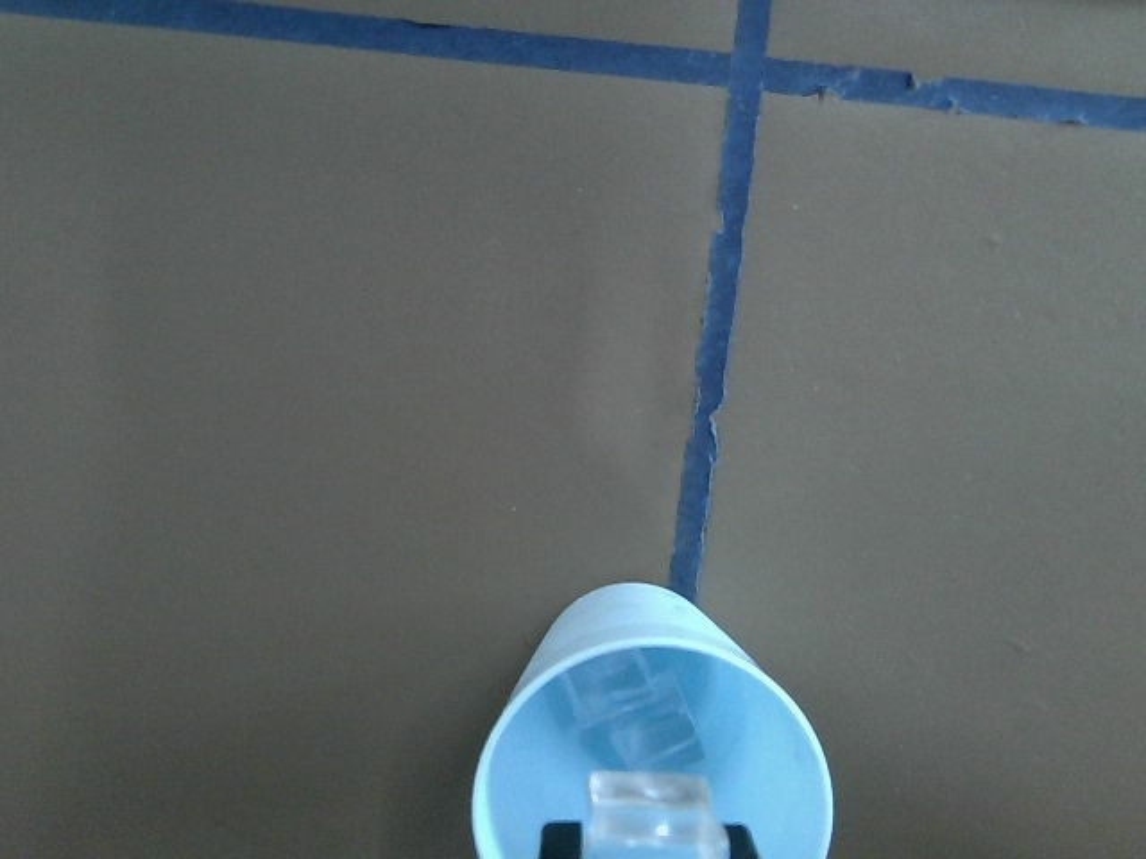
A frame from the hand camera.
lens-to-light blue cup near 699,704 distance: 0.245m
